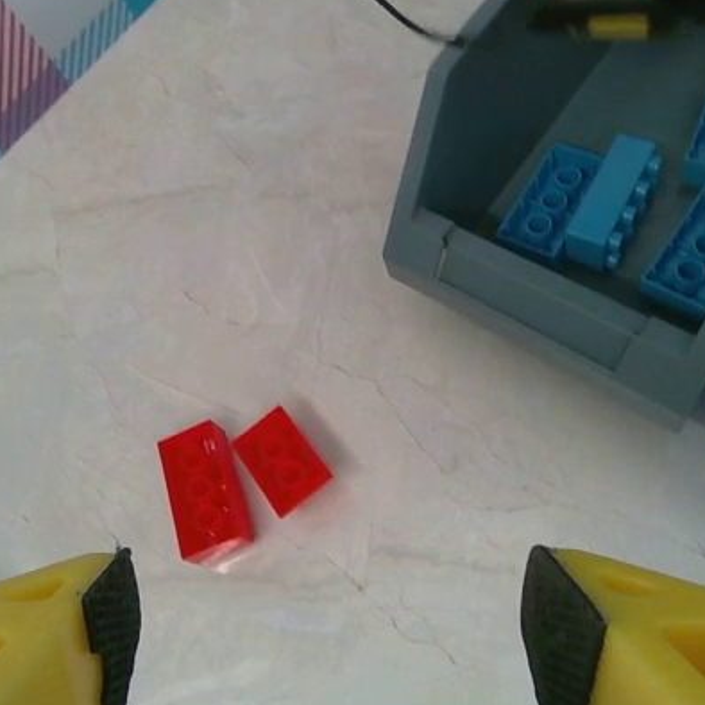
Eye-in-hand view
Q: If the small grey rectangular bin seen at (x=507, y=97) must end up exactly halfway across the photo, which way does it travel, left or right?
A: left
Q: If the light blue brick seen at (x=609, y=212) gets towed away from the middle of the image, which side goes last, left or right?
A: left
